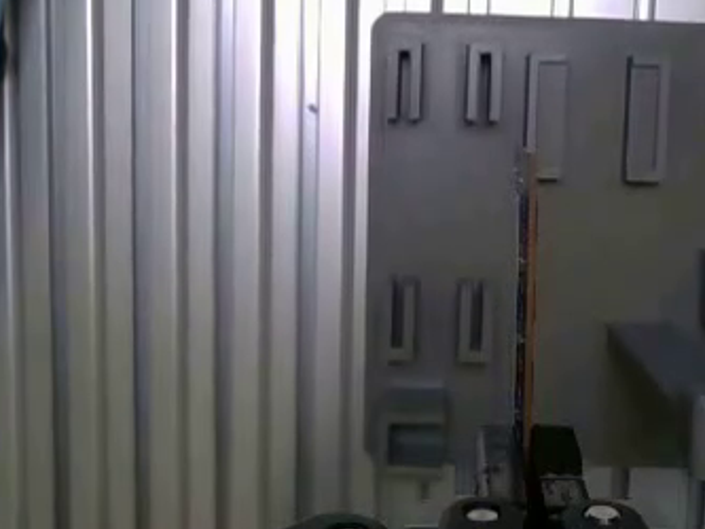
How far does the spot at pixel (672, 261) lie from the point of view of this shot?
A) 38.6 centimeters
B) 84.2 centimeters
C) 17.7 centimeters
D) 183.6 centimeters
A

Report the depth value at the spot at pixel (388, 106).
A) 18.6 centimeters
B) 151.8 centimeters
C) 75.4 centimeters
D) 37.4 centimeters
D

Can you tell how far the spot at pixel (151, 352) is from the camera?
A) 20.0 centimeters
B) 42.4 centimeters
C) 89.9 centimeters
B

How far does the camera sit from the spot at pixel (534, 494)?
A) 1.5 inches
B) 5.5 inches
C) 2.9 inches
B

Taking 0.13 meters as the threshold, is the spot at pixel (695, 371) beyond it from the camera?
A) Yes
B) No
A

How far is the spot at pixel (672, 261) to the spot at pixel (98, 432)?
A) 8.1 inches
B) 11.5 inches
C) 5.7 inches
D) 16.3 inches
B

